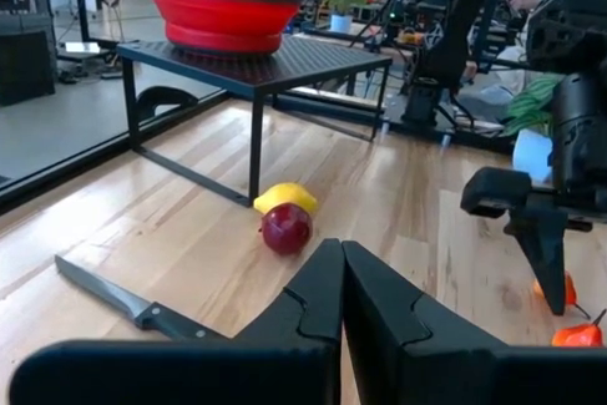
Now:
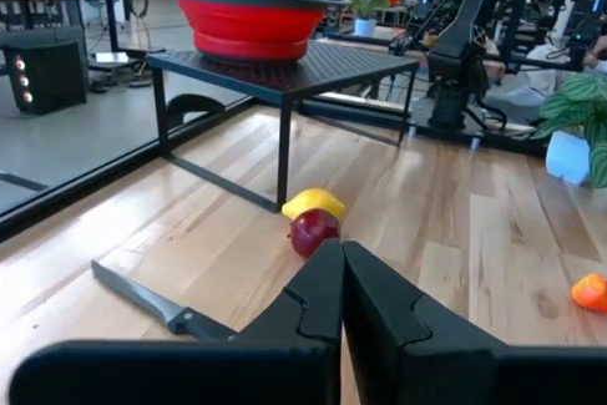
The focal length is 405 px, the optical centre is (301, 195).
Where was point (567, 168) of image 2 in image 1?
[532, 166]
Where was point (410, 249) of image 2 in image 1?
[381, 244]
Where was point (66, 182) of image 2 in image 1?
[31, 174]
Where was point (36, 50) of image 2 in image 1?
[1, 38]
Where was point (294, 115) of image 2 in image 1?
[268, 109]
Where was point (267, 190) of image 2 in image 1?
[239, 184]
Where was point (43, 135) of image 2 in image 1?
[8, 126]
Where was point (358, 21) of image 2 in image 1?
[334, 17]
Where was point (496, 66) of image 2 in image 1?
[469, 65]
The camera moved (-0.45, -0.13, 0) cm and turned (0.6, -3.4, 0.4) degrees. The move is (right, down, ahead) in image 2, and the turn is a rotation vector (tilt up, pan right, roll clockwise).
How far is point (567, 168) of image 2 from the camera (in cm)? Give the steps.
Match in image 1: (532, 166)
Lens distortion: small
Without the rotation = (532, 166) rotated by (-0.6, 3.4, -0.4) degrees = (565, 168)
Disparity in x = 565 - 567 = -2 px, too small to triangulate
Depth by eye ≈ 59.8 cm
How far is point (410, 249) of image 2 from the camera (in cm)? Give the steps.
Match in image 1: (381, 244)
Lens distortion: small
Without the rotation = (381, 244) rotated by (-0.6, 3.4, -0.4) degrees = (407, 248)
Disparity in x = 407 - 410 = -3 px, too small to triangulate
Depth by eye ≈ 41.4 cm
